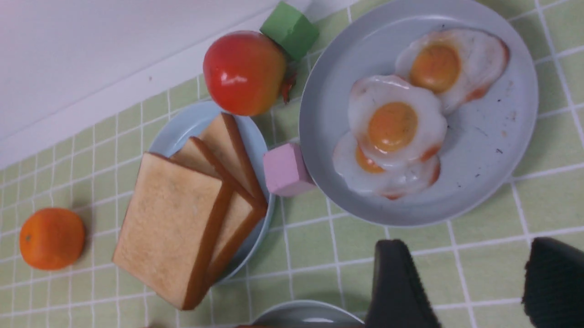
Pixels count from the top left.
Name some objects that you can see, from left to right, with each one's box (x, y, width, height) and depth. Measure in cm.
orange fruit: [20, 208, 65, 62], 49.5 cm
bread slice: [112, 153, 121, 157], 38.4 cm
light blue plate: [149, 102, 126, 179], 45.2 cm
bread slice: [171, 137, 95, 150], 36.3 cm
bread slice: [199, 113, 68, 94], 41.5 cm
red apple: [203, 31, 88, 85], 35.2 cm
green cube: [260, 1, 59, 60], 37.9 cm
pink cube: [263, 143, 52, 54], 34.8 cm
large gray plate: [299, 0, 239, 226], 30.1 cm
fried egg: [333, 132, 107, 68], 34.3 cm
fried egg: [348, 75, 99, 94], 31.9 cm
fried egg: [396, 28, 114, 87], 31.6 cm

